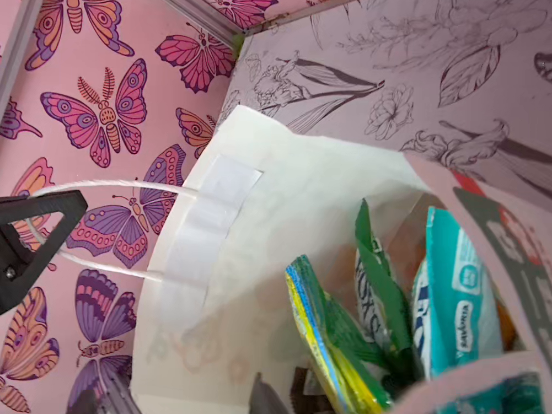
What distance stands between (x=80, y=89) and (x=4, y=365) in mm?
501

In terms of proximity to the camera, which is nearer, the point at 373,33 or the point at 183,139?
the point at 373,33

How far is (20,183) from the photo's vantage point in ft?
1.849

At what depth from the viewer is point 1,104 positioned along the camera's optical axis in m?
0.509

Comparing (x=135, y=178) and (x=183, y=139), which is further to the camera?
(x=183, y=139)

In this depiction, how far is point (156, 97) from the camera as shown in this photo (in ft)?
2.367

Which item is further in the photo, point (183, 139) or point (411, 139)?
point (183, 139)

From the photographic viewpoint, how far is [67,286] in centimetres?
64.8

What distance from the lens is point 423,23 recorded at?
0.500m

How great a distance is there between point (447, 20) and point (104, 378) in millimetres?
805

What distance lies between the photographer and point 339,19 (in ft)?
1.957

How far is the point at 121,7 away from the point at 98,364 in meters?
0.673

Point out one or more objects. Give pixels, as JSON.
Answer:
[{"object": "white cord handle", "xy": [124, 183]}]

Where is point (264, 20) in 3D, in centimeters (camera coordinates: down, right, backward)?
(-34.9, -3.0, -75.6)

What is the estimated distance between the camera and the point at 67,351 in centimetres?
66.7

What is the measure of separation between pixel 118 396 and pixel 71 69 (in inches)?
23.92

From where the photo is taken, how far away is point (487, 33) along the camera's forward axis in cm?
44.9

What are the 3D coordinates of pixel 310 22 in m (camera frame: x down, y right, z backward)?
(-0.284, 0.048, -0.641)
